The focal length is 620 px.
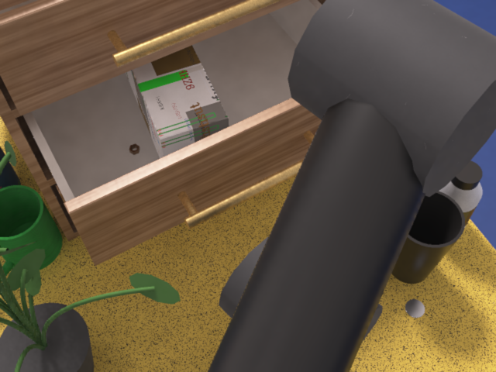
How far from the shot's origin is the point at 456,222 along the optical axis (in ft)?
2.05

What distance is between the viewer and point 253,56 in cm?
71.7

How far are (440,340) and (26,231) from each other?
0.45 m

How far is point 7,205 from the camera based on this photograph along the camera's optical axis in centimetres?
69.6

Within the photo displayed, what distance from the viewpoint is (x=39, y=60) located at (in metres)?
0.50

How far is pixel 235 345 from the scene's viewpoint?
303 millimetres

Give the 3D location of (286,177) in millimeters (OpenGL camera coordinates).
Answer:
(35, 8, -564)

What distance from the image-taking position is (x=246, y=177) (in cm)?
59.7

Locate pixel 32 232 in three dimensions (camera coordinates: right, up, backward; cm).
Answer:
(-22.6, -4.9, -65.1)

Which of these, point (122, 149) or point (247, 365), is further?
point (122, 149)

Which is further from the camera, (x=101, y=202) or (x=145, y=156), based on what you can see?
(x=145, y=156)

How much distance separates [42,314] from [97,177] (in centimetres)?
14.3

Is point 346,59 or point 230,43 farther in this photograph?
point 230,43

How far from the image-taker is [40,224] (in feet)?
2.16

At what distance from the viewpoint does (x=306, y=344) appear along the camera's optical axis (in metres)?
0.29

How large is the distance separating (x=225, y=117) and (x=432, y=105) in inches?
11.99

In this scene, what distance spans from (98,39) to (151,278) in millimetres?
202

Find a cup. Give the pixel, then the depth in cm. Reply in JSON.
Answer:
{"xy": [430, 229], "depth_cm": 67.3}
